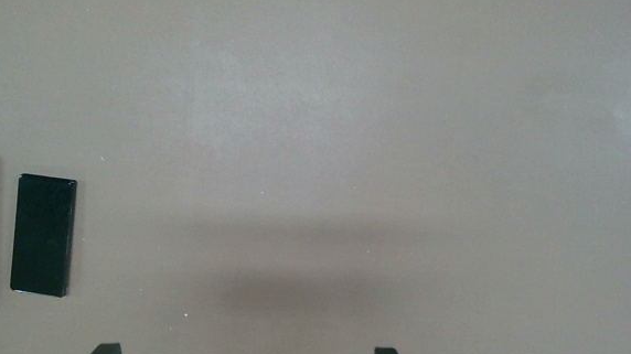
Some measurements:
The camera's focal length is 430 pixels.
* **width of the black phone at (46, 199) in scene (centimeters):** 7.5
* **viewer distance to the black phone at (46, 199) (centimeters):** 54.9
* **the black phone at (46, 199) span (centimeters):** 15.5
